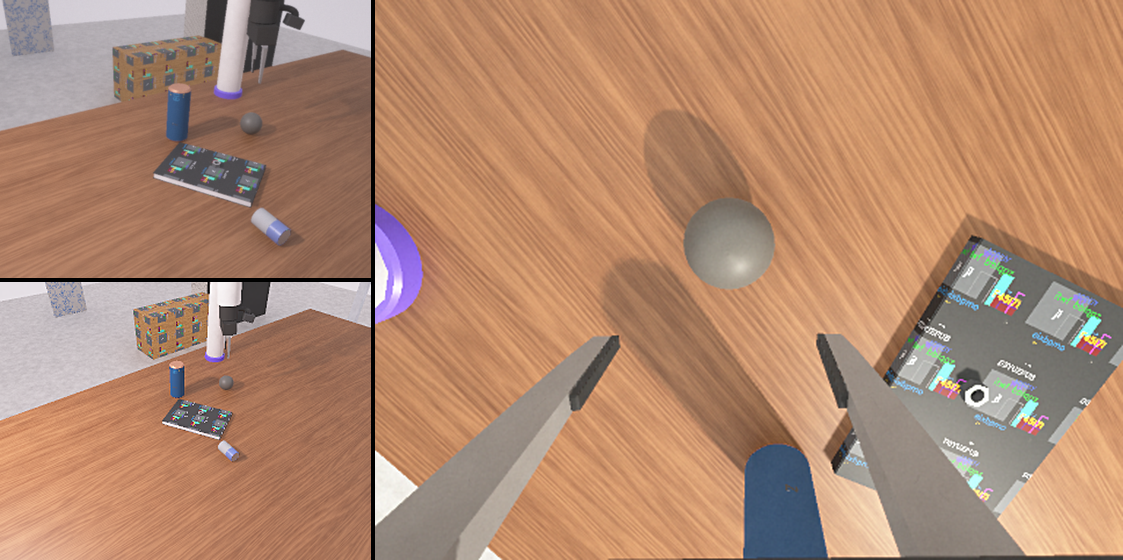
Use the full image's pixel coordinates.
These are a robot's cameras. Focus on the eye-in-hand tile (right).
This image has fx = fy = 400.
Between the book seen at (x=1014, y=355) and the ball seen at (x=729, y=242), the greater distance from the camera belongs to the book.
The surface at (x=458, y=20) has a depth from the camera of 24.2 cm.
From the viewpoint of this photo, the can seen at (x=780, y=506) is 25.9 cm away.
